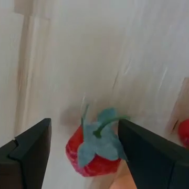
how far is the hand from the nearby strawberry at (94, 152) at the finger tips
18 mm

